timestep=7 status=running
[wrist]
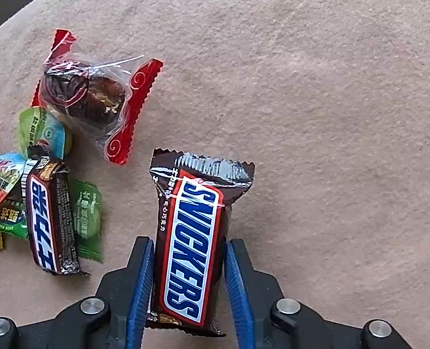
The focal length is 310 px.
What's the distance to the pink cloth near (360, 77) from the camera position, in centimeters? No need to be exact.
14 centimeters
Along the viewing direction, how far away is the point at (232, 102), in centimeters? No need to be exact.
15 centimeters
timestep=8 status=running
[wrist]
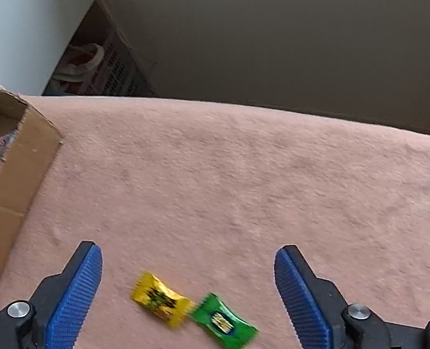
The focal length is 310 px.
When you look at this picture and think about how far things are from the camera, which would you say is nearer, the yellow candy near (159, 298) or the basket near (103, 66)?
the yellow candy
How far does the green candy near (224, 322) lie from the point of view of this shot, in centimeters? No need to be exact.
21 centimeters
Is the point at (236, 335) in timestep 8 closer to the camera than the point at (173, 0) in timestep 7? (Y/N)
N
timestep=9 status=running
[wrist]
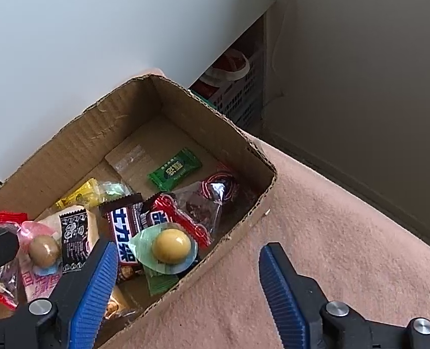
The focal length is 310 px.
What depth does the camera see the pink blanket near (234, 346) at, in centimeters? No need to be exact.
22 centimeters
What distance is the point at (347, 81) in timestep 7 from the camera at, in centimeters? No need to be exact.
14 centimeters
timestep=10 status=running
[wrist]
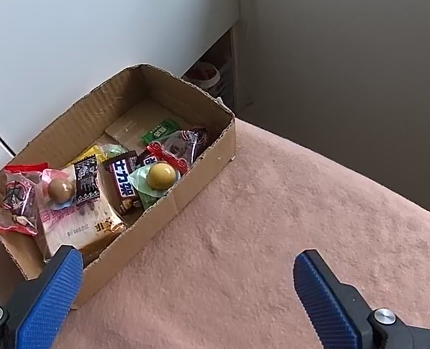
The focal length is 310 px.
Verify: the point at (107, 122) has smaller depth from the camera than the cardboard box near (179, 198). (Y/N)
N
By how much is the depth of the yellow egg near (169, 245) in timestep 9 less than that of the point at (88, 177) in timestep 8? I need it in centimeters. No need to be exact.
6 centimeters
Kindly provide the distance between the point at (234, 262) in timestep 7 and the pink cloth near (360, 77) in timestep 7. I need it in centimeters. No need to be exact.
10 centimeters
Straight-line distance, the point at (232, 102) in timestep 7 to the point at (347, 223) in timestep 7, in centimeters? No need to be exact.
8 centimeters
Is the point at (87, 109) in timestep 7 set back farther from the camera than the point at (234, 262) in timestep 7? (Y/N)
Y
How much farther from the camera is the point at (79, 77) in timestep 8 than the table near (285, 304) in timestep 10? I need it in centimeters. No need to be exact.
42 centimeters
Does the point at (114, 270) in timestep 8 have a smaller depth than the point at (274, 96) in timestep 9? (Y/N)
Y
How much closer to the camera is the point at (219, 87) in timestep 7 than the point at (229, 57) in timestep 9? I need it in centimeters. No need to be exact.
55 centimeters
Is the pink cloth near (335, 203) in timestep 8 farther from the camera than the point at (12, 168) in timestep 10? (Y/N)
N
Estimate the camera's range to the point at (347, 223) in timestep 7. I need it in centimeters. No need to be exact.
13 centimeters
